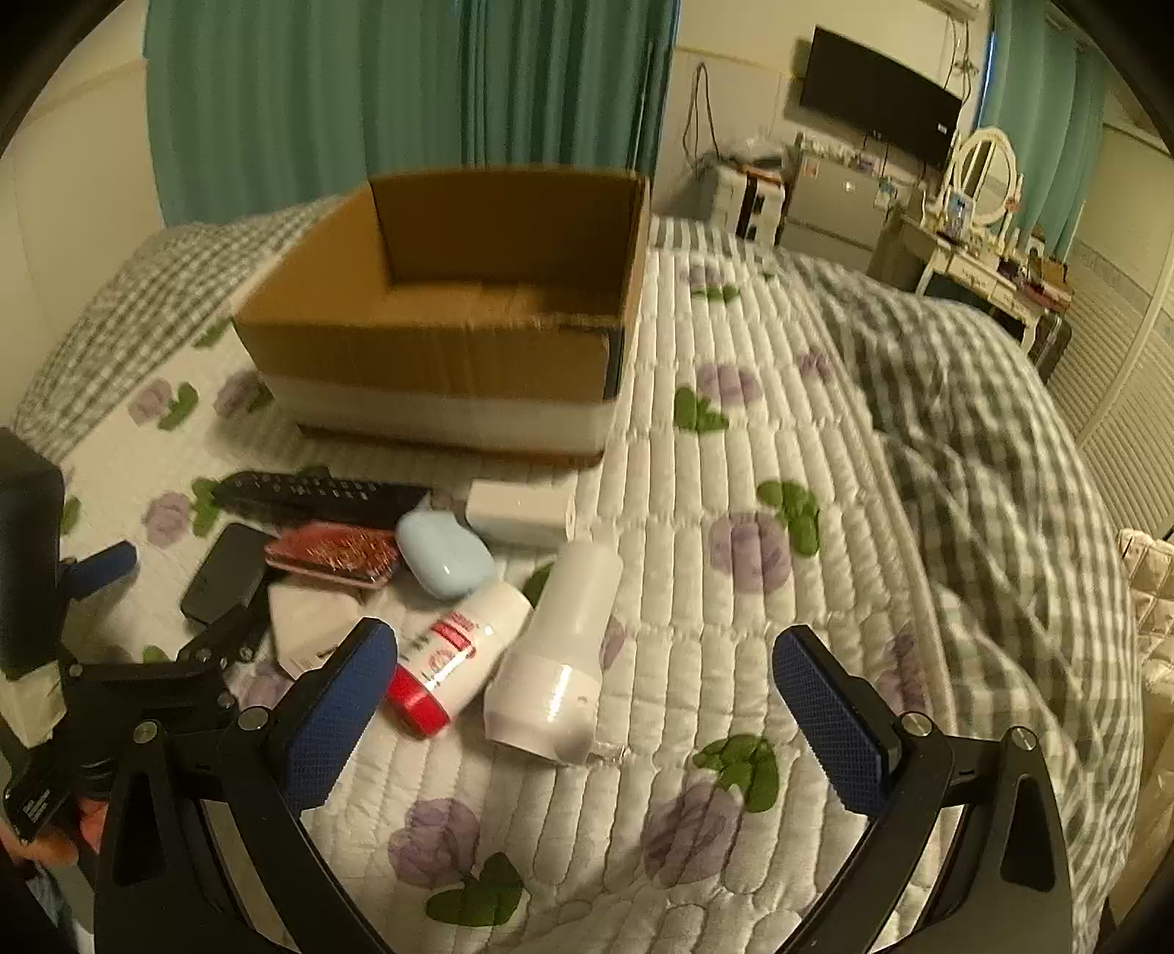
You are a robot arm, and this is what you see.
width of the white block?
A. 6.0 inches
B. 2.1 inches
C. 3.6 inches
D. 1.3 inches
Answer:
D
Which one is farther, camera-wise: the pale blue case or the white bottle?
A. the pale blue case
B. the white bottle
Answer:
A
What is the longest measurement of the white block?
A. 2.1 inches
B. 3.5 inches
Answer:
A
